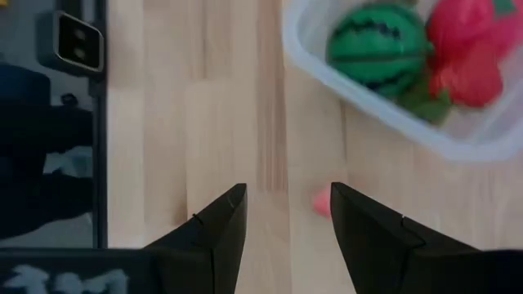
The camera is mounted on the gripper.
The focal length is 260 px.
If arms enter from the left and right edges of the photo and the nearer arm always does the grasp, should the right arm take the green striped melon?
Yes
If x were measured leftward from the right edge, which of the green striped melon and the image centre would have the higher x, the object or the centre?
The centre
